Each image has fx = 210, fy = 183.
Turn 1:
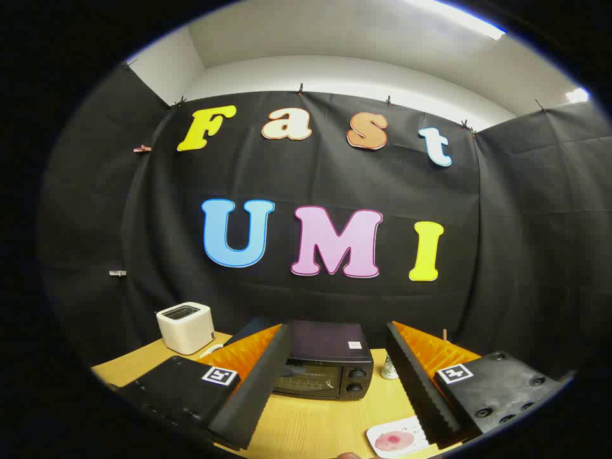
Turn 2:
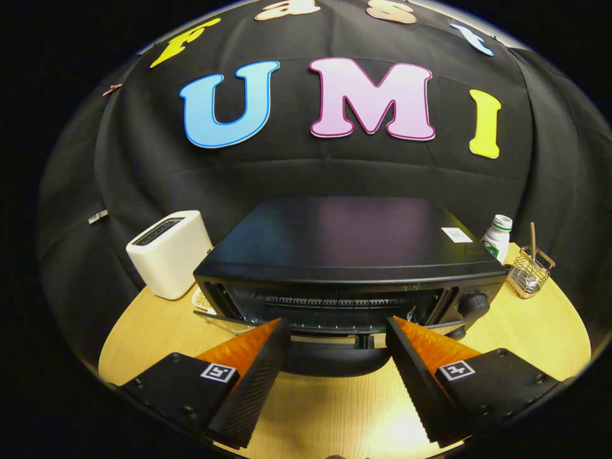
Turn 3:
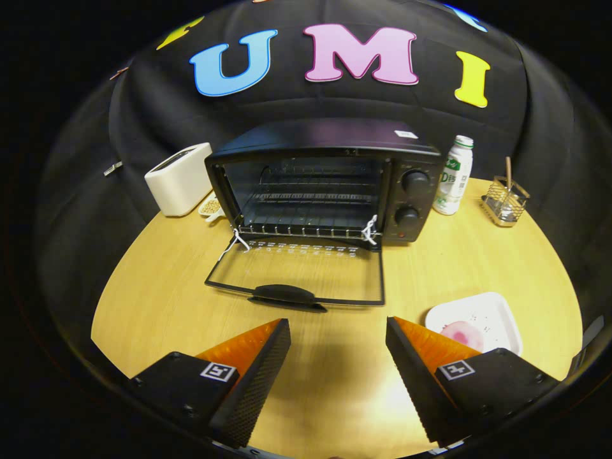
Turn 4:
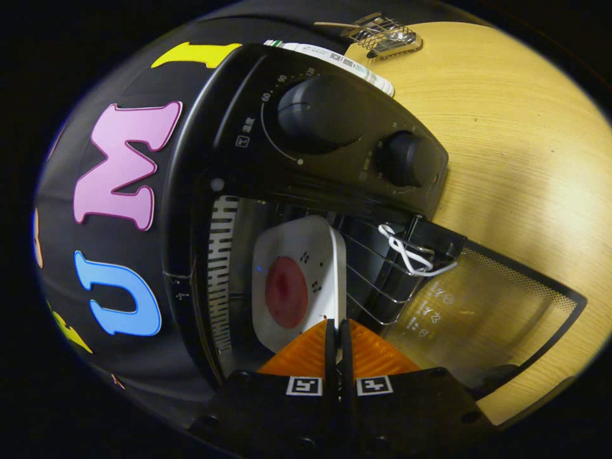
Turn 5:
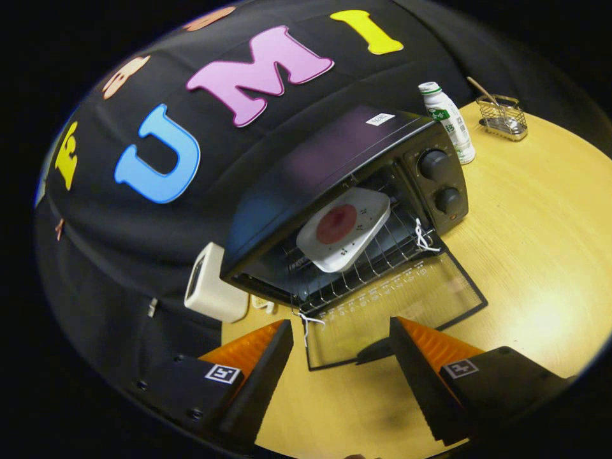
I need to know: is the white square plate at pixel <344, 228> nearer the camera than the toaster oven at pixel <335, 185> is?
no
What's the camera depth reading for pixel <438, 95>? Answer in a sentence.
I'd estimate 22.1 centimetres.
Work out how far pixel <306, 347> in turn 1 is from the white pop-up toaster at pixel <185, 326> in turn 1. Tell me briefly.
About 40.8 centimetres apart.
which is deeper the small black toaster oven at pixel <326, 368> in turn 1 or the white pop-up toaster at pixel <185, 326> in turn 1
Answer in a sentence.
The white pop-up toaster is more distant.
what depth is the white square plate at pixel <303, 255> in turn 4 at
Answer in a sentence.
I'd say 17.9 centimetres.
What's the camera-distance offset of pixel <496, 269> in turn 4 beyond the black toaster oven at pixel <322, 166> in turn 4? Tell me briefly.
Looks like 2.1 centimetres.
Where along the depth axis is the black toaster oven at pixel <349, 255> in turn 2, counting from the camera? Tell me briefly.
Looks like 19.1 centimetres.
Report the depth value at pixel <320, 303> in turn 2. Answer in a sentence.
It's about 31.6 centimetres away.
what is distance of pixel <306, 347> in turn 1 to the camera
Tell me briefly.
Depth: 39.4 centimetres.
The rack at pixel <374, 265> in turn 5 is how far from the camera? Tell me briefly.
28.8 centimetres.
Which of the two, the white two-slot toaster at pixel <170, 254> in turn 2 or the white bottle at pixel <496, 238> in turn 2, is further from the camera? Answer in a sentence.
The white two-slot toaster is farther.
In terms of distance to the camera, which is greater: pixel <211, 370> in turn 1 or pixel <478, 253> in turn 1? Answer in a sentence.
Pixel <478, 253> in turn 1 is deeper.
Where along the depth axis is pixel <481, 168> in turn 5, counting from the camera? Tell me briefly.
Roughly 27.6 centimetres from the viewpoint.
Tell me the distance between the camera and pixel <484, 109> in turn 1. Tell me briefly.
95.9 centimetres.
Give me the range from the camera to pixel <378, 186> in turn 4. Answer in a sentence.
The depth is 11.1 centimetres.
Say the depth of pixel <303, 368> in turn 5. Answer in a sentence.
The camera is 29.5 centimetres from pixel <303, 368> in turn 5.
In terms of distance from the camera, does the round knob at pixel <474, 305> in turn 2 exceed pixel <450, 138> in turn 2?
no
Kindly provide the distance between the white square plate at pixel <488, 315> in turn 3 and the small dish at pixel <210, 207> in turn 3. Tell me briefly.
Somewhere around 63.9 centimetres.
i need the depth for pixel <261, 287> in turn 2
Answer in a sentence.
The depth is 17.9 centimetres.
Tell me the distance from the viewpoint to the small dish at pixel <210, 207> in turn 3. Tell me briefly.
Maybe 50.0 centimetres.
